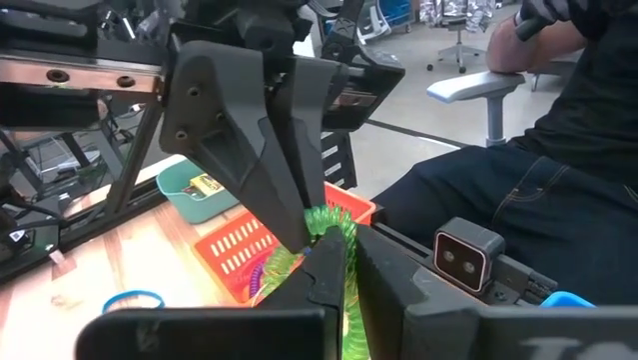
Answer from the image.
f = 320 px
[request] From where this photo was taken, how far away is pixel (214,231) (millimeters)? Number only.
[reply] 328
[request] Looking at this photo, what's the depth of the seated person at (519,171) (millimeters)? Number only.
[reply] 624
[request] Which is the more distant of pixel (455,36) and pixel (163,257)?
[reply] pixel (455,36)
[request] How far does pixel (93,204) lie from the point of view of this shot (millimeters)? Number only.
[reply] 529
[request] Please determine how far apart pixel (74,251) and the seated person at (519,171) are. Use millimeters. Number only.
[reply] 769
[request] Depth-wise, pixel (498,296) or pixel (169,126): which comes first?
[reply] pixel (169,126)
[request] distance from camera to pixel (74,251) (millimeters)? Number only.
[reply] 459
